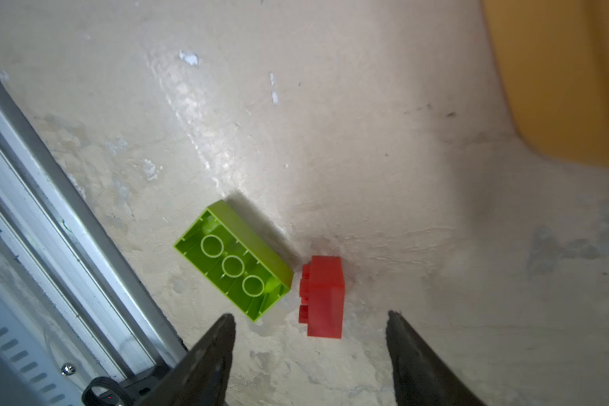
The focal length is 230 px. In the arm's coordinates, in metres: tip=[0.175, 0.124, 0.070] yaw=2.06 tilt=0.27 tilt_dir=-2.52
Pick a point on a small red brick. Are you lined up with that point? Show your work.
Small red brick: pixel (324, 297)
Going straight down, the gripper lands at: (310, 287)
Gap right in the picture ≈ 0.007 m
Gap up in the picture ≈ -0.005 m
Picture right, in the arm's axes = (cos(yaw), sin(yaw)) = (cos(2.06), sin(2.06)) = (-0.470, 0.883)
Picture up, in the arm's axes = (-sin(yaw), cos(yaw)) = (-0.883, -0.470)
Move = gap right · picture right + gap up · picture up = 0.007 · (-0.470, 0.883) + (-0.005) · (-0.883, -0.470) = (0.001, 0.009) m
Target = tip + move = (0.175, 0.124) + (0.001, 0.009) = (0.176, 0.133) m
Length of the move = √(0.001² + 0.009²) = 0.009 m
Lined up (within 0.02 m)? 0.009 < 0.02, so yes
